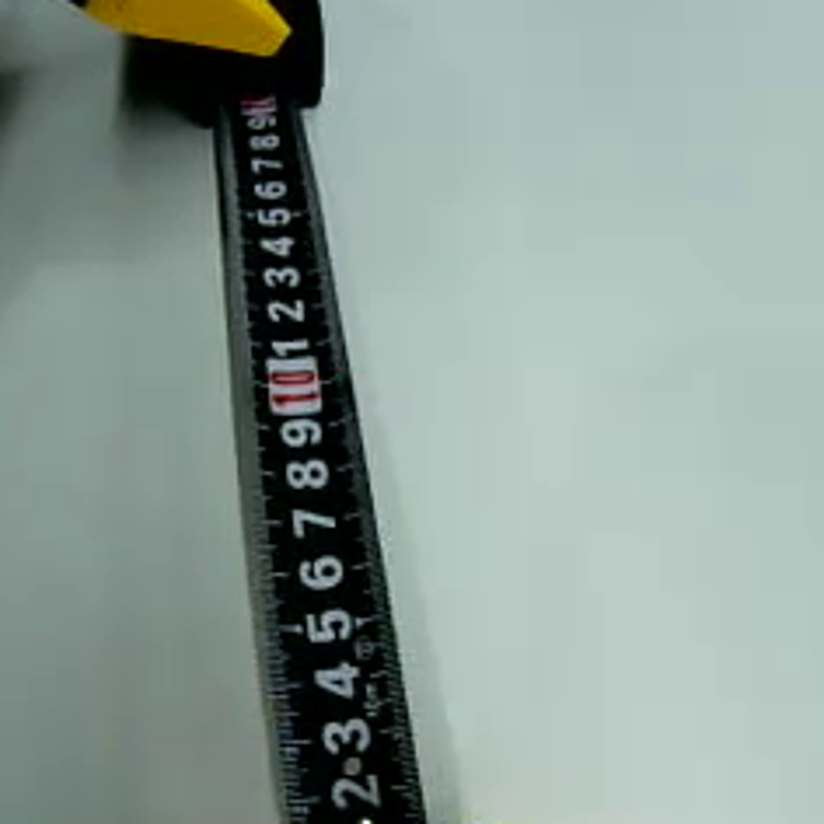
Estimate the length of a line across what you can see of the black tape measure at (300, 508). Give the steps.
Physical span ≈ 2.2 cm
Edge pixels: (247, 515), (368, 500)
Span in pixels = √((368 − 247)² + (515 − 500)²) = 122 px
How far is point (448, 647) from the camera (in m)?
0.142
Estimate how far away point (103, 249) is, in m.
0.187
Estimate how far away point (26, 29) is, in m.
0.241
